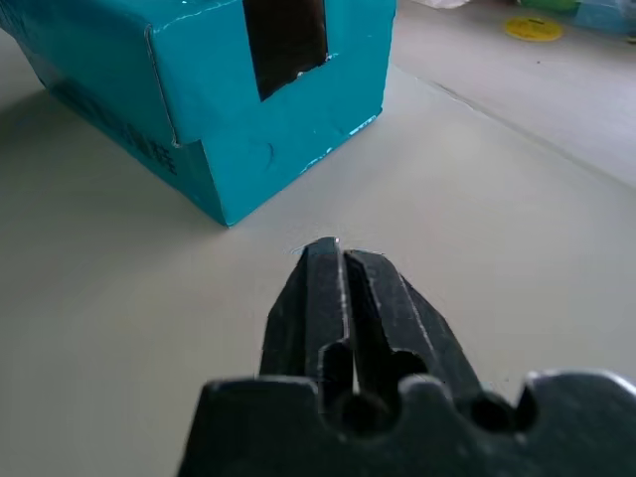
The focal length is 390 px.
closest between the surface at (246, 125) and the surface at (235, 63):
The surface at (235, 63)
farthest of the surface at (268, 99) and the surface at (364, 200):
The surface at (364, 200)
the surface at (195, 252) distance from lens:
18.6 cm
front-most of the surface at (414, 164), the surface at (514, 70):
The surface at (414, 164)
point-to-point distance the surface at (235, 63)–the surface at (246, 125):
3.0 cm
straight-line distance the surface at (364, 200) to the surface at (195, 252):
8.9 cm
